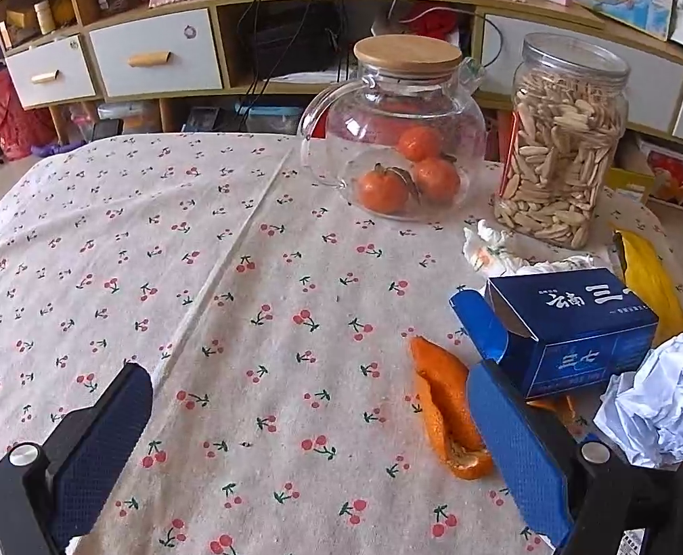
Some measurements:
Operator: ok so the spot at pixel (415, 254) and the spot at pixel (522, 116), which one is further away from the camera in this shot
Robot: the spot at pixel (415, 254)
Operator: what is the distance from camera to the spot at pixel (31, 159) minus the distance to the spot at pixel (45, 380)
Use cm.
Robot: roughly 91.6 centimetres
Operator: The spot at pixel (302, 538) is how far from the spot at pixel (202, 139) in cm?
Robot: roughly 40.9 centimetres
